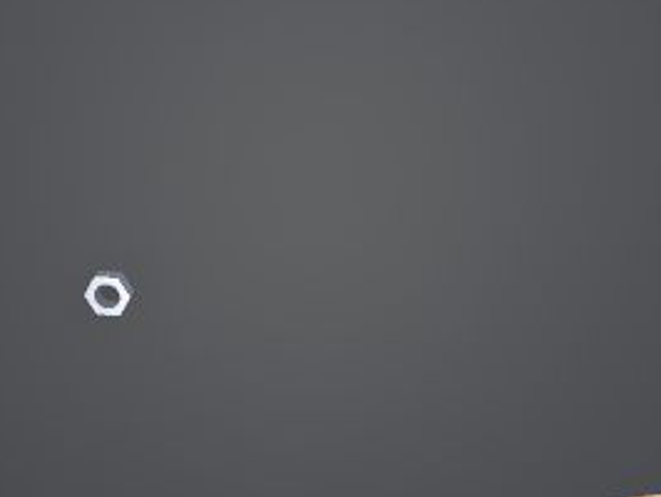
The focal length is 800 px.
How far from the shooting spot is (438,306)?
7.91 inches

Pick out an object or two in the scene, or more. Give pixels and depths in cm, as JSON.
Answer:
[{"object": "nut", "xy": [105, 304], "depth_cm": 19.5}]

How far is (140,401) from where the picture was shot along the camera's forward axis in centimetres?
20.6

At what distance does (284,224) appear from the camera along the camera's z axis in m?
0.194

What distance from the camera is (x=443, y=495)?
21.7 centimetres
